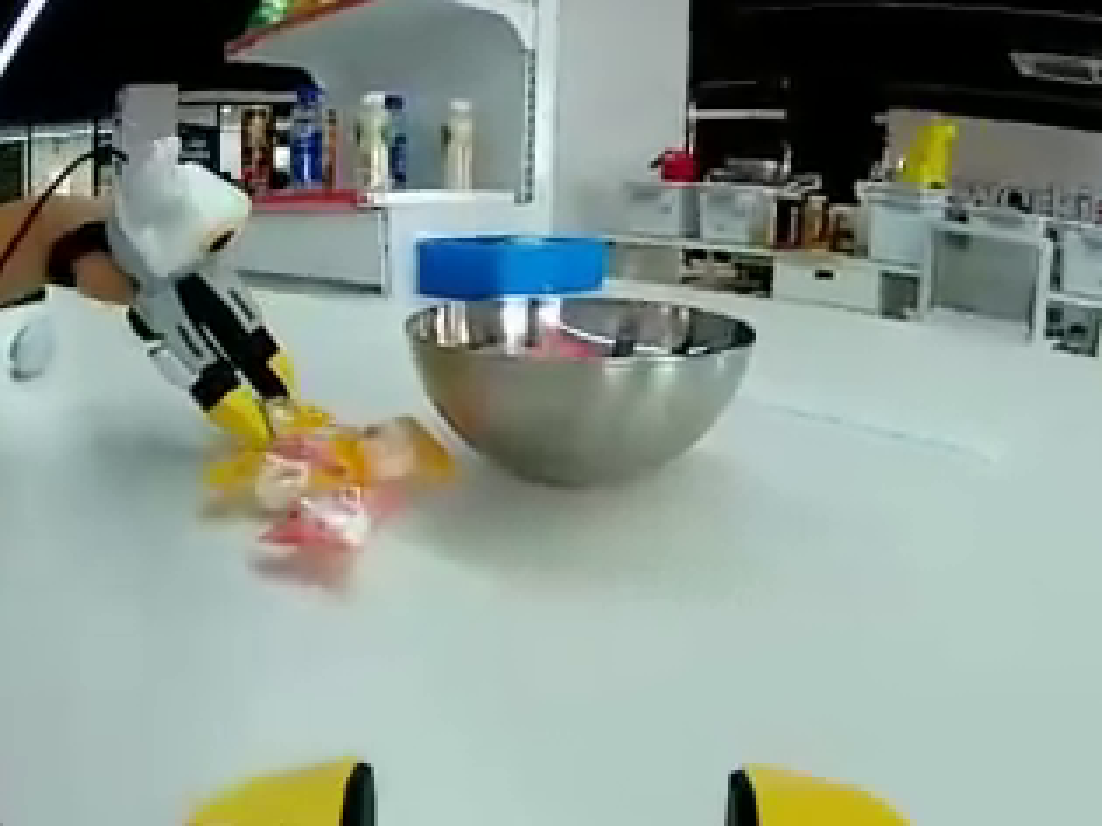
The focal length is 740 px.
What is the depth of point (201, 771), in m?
0.188
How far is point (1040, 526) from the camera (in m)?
0.365
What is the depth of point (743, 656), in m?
0.264
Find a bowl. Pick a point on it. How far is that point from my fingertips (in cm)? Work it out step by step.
Where the fingertips would meet: at (627, 716), depth: about 12.8 cm
Bowl: at (575, 393), depth: about 33.9 cm
Ahead = object depth - fingertip depth = 33.9 - 12.8 = 21.1 cm
Right of the fingertips: about -0.7 cm
Down from the fingertips: about -6.5 cm
Distance = sqrt(ahead^2 + right^2 + down^2) = sqrt(21.1^2 + (-0.7)^2 + (-6.5)^2) = 22.1 cm
